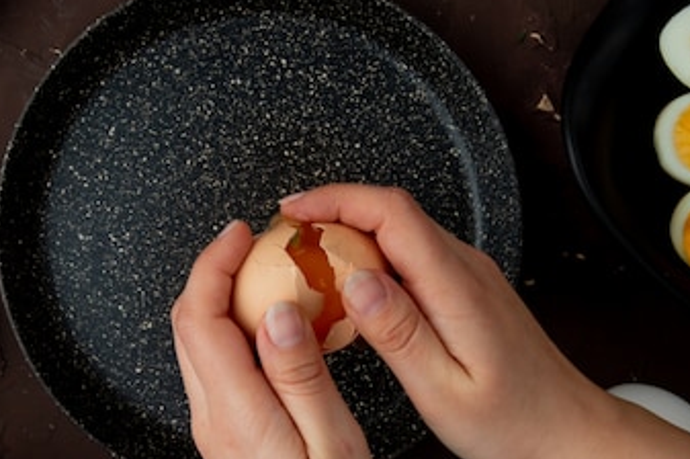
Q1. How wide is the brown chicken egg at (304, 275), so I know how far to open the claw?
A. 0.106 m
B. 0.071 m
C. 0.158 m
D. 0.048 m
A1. D

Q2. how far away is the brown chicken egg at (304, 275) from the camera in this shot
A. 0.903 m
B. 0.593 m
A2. B

